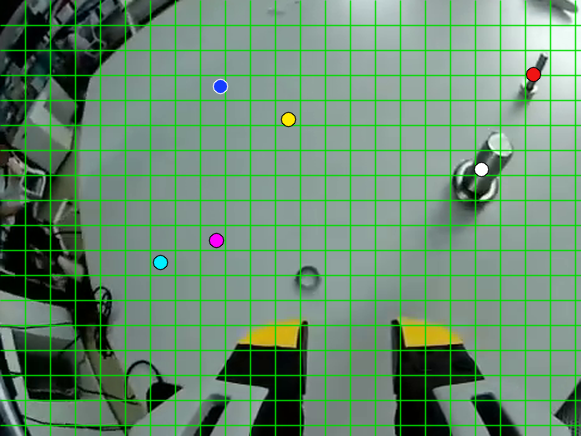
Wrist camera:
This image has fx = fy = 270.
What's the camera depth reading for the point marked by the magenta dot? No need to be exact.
23 centimetres
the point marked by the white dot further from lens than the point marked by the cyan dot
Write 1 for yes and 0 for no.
0
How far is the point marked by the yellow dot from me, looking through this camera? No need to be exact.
25 centimetres
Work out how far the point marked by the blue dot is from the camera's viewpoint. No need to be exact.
30 centimetres
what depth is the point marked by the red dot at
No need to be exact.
14 centimetres
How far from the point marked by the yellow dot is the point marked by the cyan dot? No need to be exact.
19 centimetres
